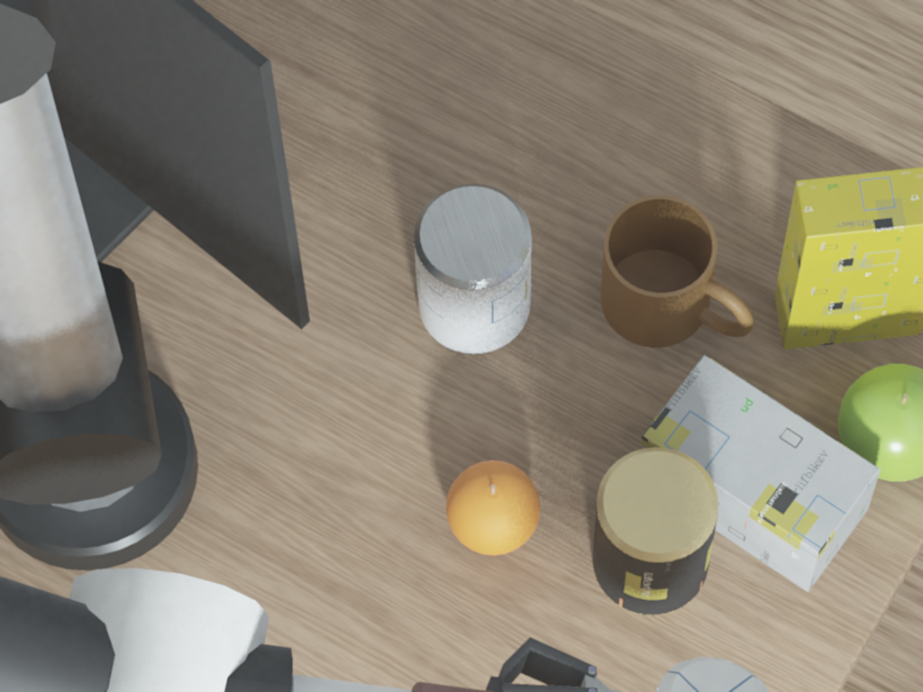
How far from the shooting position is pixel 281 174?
5.617 ft

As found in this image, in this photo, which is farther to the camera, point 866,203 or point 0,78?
point 866,203

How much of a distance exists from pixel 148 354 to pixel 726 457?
0.394m

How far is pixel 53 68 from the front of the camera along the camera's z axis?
6.109 ft

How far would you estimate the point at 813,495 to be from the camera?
1.871 metres

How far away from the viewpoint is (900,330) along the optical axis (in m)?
1.982

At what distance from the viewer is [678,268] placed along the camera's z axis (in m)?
2.011

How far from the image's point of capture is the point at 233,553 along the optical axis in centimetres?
194.0

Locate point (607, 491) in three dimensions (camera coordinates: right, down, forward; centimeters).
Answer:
(8.9, 8.8, 183.5)

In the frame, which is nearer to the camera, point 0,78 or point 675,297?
point 0,78

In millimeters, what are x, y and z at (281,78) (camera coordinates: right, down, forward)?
(-123, -183, 2077)

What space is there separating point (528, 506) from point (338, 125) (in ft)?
1.063

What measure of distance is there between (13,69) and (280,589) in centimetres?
63.5

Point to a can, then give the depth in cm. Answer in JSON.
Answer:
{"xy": [473, 268], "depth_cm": 189.6}

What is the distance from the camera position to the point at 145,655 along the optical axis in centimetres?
157.0

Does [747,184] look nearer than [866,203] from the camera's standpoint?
No

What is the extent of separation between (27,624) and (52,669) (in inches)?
1.03

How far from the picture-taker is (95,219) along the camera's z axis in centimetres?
202.5
